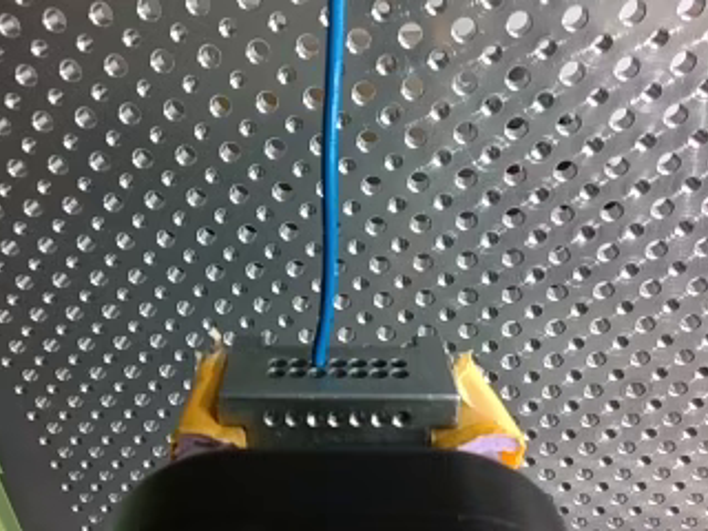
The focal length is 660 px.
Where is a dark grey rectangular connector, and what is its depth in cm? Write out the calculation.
Location: (368, 401)
Edges: (220, 393), (456, 393)
Span in the image = 456 - 220 = 236 px
Physical span ≈ 4.0 cm
Distance = focal length * physical span / span in the image = 660 * 4.0 / 236 = 11.2 cm
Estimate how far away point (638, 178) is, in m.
0.28
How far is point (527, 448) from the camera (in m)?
0.36
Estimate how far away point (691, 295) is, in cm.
30.3
